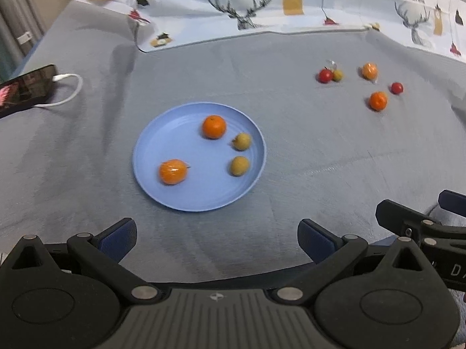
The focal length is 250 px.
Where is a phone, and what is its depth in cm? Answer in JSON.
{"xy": [14, 93], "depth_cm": 25.6}
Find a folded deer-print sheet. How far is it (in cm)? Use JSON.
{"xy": [292, 8], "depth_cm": 61.3}
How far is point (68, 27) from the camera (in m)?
0.35
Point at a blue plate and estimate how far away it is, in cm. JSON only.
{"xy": [159, 185], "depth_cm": 35.2}
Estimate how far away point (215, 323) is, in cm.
4.9
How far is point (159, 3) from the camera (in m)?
0.56
